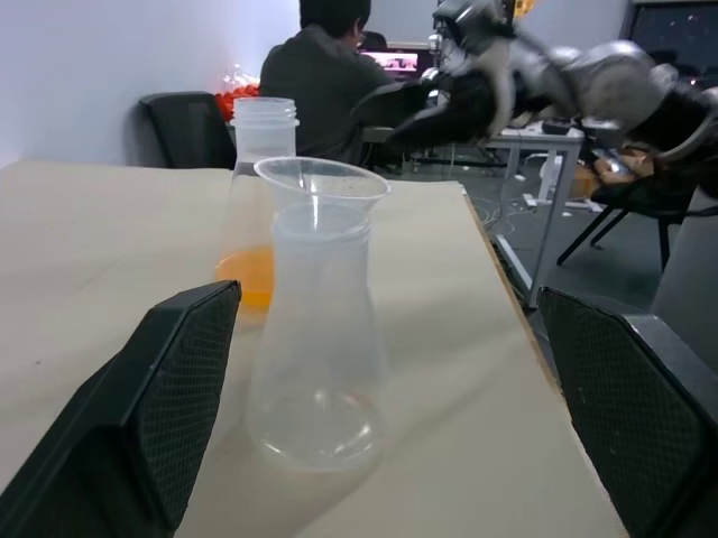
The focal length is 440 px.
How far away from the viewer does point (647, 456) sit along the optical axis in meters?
0.07

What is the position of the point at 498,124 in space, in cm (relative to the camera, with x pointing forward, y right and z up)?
(32.5, 10.4, 10.7)

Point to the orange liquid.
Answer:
(249, 275)

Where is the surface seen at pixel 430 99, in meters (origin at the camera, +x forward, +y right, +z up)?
(0.349, 0.057, 0.135)

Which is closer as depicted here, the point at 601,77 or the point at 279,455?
the point at 279,455

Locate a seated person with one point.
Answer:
(324, 67)

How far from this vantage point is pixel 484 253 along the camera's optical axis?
18.60 inches

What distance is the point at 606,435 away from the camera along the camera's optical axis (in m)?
0.07

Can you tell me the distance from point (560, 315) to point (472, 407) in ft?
0.62

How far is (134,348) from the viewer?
0.216ft

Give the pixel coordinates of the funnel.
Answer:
(320, 185)

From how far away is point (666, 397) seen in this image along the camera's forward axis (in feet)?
0.20

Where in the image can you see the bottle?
(318, 348)

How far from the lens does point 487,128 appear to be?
322 mm

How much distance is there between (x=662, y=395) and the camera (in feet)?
0.21

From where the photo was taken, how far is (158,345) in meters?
0.07

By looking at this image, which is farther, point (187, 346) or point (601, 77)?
point (601, 77)

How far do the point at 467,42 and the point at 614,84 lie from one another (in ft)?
0.39

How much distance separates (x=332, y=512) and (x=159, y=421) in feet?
0.54

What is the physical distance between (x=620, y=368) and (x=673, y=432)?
1.3cm

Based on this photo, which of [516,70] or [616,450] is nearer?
[616,450]
